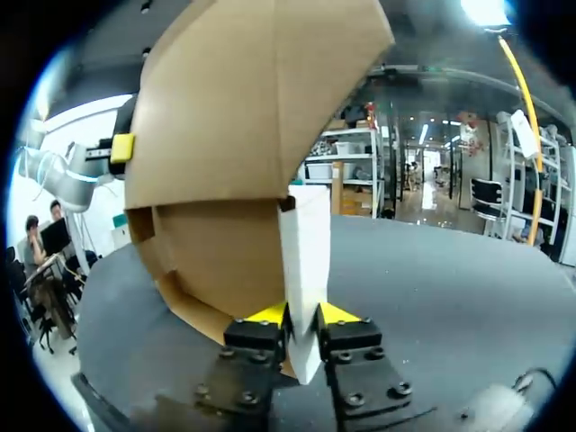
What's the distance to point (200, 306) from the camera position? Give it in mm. 189 mm
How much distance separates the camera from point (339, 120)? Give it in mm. 2236 mm
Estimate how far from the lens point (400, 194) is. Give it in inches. 118.0 in
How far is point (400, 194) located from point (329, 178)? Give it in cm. 142.1 cm
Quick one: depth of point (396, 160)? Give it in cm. 223.6 cm
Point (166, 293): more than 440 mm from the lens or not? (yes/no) No
